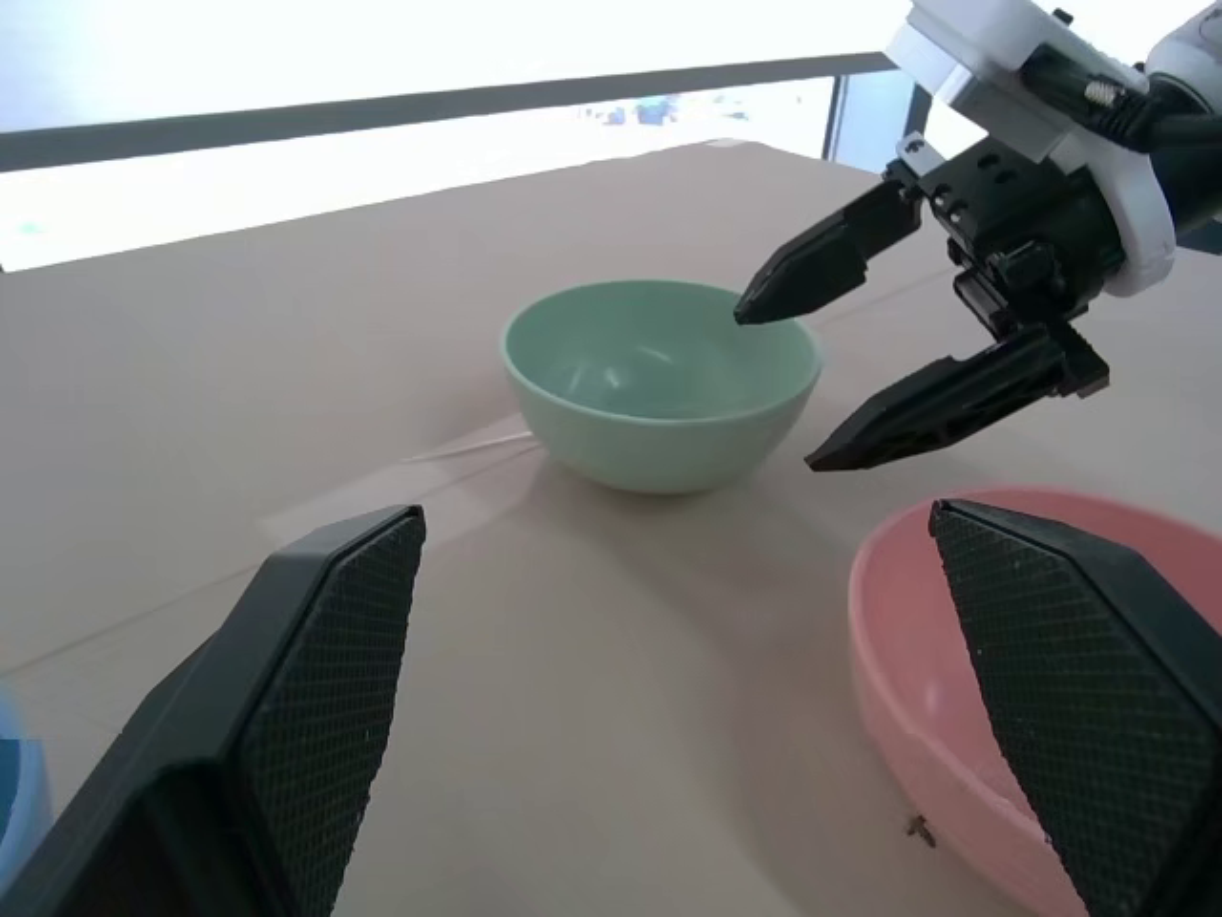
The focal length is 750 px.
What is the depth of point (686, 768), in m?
0.220
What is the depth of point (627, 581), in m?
0.285
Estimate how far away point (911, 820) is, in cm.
20.3
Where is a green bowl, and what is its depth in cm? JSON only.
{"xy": [650, 392], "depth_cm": 38.9}
